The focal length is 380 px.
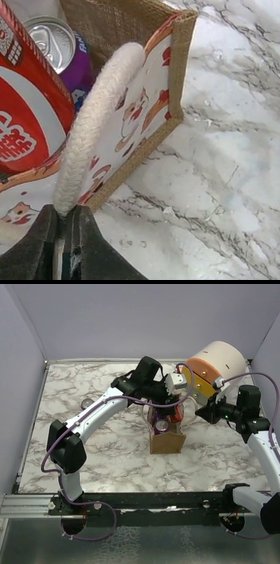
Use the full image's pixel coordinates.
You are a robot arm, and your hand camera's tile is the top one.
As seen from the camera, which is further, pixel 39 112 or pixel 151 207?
pixel 151 207

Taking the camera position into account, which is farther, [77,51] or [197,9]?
[197,9]

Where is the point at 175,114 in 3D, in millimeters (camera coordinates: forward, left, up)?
(358, -31, 23)

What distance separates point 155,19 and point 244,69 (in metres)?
0.169

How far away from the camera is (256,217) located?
0.339 m

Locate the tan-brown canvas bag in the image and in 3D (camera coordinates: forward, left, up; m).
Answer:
[111, 9], at (0.268, 0.020, 0.089)

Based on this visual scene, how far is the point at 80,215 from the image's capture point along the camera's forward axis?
125mm

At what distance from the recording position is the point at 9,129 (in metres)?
0.180

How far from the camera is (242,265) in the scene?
32.6 centimetres

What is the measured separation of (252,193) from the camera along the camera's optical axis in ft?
1.135

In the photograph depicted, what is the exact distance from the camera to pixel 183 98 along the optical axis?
37.8 centimetres

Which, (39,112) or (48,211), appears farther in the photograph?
(39,112)

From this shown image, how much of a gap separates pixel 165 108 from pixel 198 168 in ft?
0.213

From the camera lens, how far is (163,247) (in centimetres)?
33.3

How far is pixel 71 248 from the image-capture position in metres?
0.096

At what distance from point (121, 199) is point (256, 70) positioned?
176mm

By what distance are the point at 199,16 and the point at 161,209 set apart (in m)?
0.200

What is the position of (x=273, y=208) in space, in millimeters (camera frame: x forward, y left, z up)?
(341, -112, -59)
